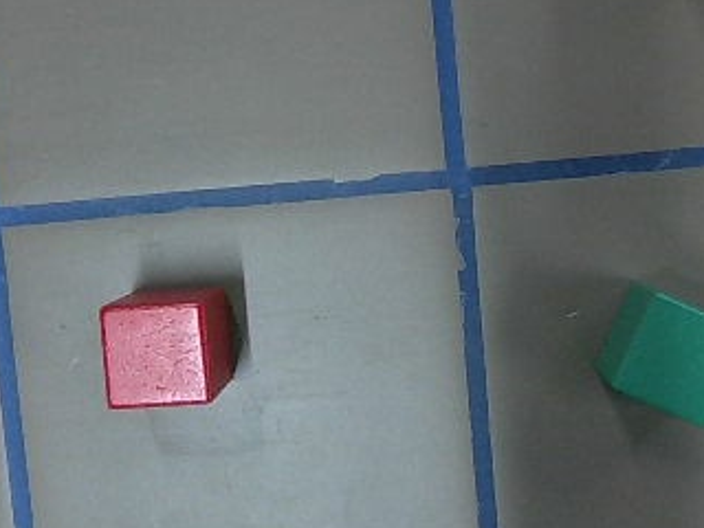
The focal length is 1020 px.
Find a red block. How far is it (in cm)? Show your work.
Pixel: (168, 339)
Opposite edges: (104, 351), (234, 344)
Size in the image = √((234 - 104)² + (351 - 344)²) = 130 px
Actual size ≈ 6.3 cm
Distance = focal length · actual size / size in the image = 1020 · 6.3 / 130 = 49.4 cm
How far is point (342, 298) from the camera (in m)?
0.517
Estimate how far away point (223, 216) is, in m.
0.515
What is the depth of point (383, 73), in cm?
50.7
